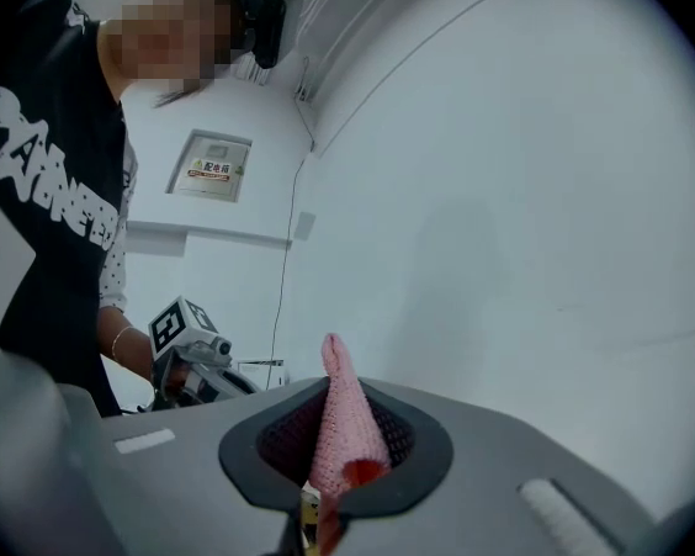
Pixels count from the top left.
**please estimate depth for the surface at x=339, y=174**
Around 36.7 in

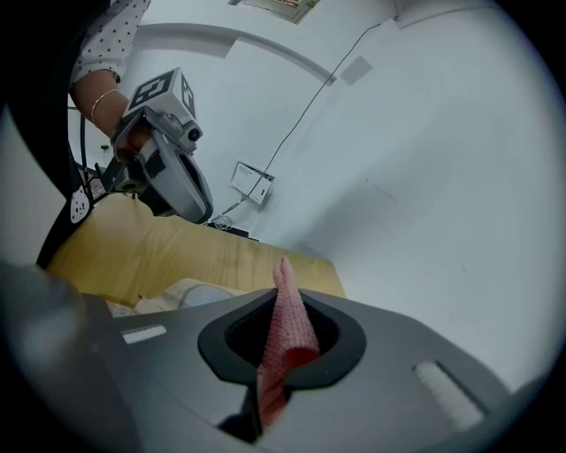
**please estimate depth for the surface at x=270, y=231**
Around 36.5 in

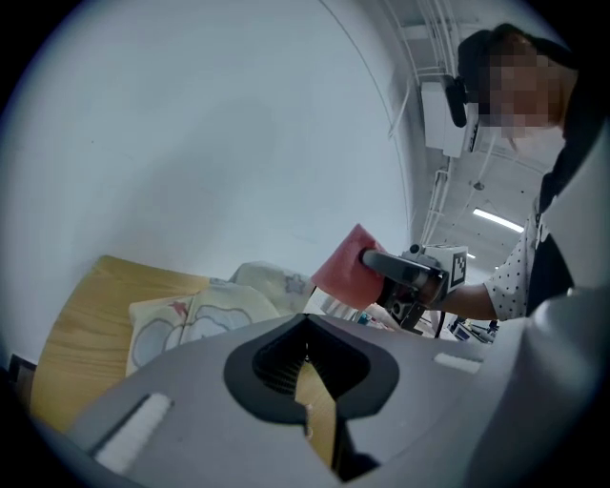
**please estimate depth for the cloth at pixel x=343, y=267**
Around 7.3 in

